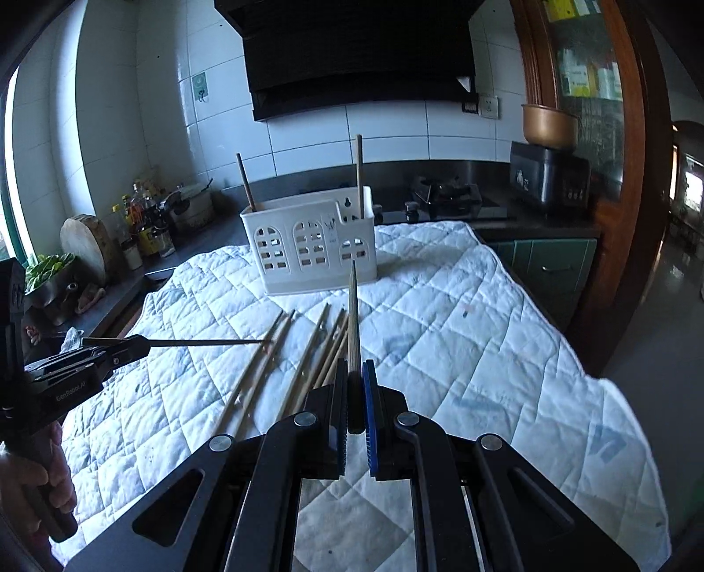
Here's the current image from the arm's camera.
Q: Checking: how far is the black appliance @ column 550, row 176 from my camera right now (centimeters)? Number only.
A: 61.6
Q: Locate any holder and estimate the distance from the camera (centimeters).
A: column 310, row 247, 39.2cm
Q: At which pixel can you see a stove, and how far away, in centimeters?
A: column 449, row 196, 82.1cm
